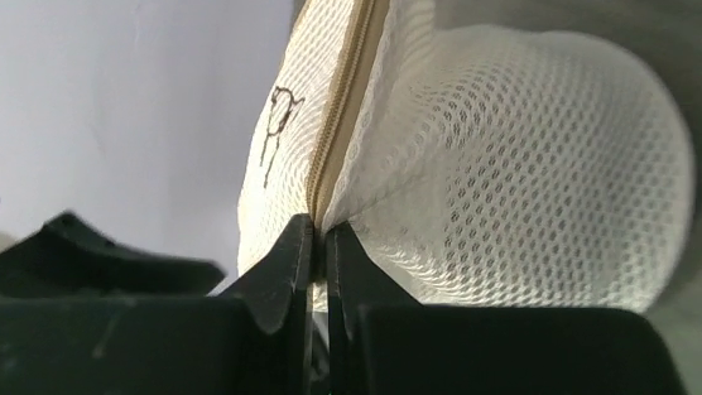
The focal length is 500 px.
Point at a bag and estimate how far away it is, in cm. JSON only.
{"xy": [508, 167], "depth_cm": 16.0}
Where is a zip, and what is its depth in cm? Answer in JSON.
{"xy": [350, 78], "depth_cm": 13.1}
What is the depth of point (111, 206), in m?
0.637
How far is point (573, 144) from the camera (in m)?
0.170
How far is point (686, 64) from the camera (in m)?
0.201
